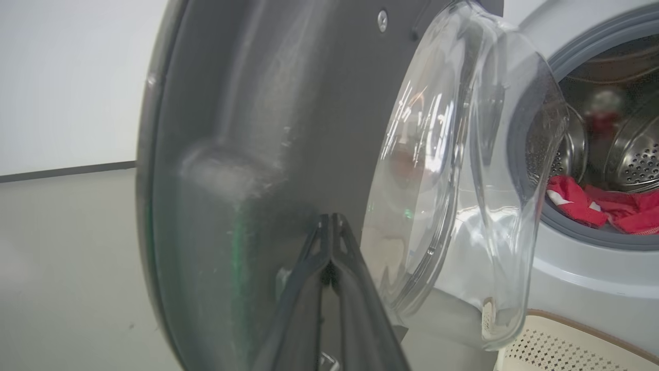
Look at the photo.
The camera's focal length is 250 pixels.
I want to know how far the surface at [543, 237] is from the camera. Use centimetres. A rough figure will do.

44 centimetres.

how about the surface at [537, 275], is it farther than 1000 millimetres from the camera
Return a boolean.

False

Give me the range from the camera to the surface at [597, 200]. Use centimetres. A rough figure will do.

41 centimetres.

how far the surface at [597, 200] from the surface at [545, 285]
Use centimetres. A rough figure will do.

18 centimetres.

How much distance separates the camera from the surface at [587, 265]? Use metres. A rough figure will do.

0.41 metres.

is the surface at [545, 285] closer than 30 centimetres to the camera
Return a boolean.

False

